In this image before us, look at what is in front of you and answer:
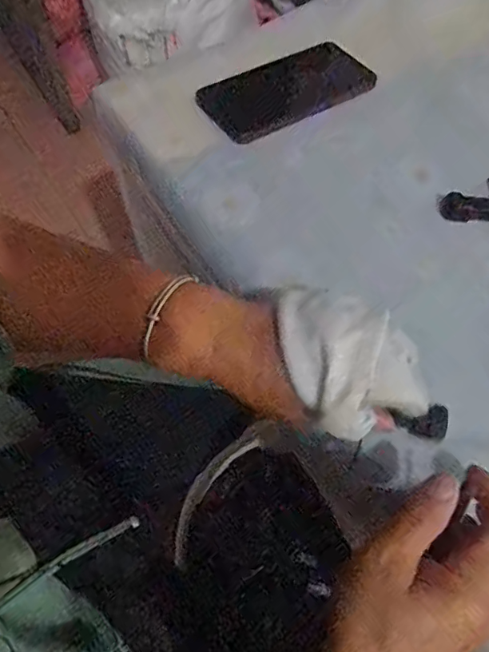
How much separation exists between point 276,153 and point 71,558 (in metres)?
0.34

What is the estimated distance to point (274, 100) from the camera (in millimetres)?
441

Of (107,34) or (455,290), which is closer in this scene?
(455,290)

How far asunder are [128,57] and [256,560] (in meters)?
1.01

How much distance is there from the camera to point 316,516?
0.927 feet

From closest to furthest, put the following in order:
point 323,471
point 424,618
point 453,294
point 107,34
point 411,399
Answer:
point 424,618 → point 411,399 → point 323,471 → point 453,294 → point 107,34

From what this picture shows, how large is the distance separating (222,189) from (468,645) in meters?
0.33

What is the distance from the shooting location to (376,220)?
38.7cm

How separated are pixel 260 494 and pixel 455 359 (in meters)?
0.17

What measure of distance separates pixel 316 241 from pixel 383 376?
0.15m

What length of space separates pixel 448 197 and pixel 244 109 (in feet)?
0.65

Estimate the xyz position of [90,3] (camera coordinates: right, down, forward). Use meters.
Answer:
(-0.307, -0.643, 0.943)

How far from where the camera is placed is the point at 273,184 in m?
0.40

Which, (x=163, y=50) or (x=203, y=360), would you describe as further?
(x=163, y=50)

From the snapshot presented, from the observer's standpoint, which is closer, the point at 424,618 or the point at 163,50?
the point at 424,618

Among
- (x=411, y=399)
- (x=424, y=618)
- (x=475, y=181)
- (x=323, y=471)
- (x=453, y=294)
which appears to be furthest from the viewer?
(x=475, y=181)

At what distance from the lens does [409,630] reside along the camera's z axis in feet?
0.71

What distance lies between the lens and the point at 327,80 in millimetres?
460

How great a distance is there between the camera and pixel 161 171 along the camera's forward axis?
385 mm

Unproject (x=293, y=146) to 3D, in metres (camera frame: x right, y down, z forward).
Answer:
(0.044, -0.159, 0.420)

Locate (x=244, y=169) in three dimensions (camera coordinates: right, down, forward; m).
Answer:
(0.000, -0.134, 0.406)

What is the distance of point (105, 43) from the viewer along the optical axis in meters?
0.96

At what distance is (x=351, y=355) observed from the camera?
25.2 cm
